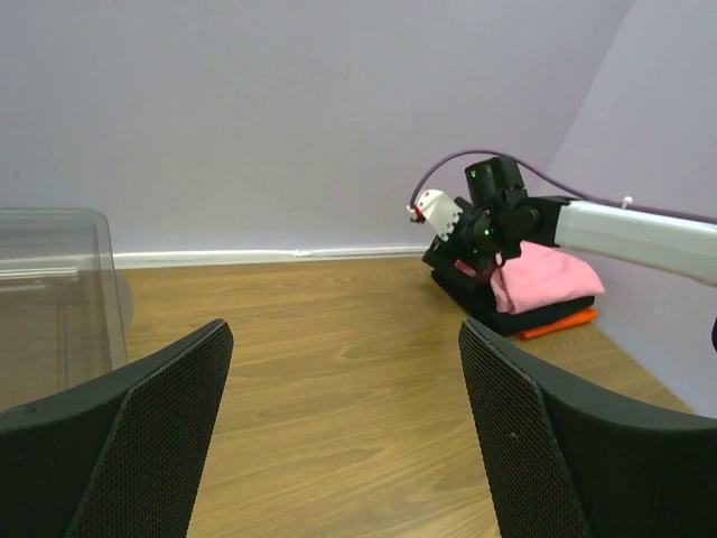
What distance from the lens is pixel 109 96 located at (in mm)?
556

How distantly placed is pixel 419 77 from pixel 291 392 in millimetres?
536

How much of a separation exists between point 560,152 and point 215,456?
91.0 centimetres

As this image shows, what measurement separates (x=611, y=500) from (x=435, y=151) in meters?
0.82

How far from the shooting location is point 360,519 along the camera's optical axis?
44.3 cm

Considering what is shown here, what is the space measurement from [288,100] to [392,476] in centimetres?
53.6

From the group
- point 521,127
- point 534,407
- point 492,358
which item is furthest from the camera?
point 521,127

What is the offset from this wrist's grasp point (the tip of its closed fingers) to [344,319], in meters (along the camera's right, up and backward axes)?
(-0.022, -0.054, -0.544)

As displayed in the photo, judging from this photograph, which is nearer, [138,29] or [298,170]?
[138,29]

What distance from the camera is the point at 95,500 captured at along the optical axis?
0.248ft

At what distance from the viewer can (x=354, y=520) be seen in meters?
0.44

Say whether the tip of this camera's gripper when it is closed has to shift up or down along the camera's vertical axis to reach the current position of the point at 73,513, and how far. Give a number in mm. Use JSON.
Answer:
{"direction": "down", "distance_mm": 22}

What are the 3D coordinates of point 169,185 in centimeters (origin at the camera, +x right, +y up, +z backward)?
(-29.0, 13.6, -65.8)

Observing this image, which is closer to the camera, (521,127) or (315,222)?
(315,222)

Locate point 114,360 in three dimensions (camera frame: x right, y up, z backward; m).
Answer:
(-0.242, -0.083, -0.426)

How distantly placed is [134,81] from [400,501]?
601 mm

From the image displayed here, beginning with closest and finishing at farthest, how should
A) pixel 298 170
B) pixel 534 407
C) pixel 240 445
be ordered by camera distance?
pixel 534 407 < pixel 240 445 < pixel 298 170

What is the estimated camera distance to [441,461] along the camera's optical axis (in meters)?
0.53

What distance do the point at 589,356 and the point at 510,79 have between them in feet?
1.72

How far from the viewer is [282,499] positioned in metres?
0.44

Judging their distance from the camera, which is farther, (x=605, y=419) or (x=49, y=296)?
(x=49, y=296)

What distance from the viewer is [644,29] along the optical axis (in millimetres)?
792

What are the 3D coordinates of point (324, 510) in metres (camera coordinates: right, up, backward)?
(-0.038, -0.238, -0.442)

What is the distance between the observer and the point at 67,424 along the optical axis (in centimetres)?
6.9

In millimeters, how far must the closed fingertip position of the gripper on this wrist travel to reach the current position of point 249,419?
405

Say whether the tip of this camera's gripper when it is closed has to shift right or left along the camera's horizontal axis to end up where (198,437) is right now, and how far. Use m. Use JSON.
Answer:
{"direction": "left", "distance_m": 0.039}

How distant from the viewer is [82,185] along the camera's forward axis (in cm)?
60.8
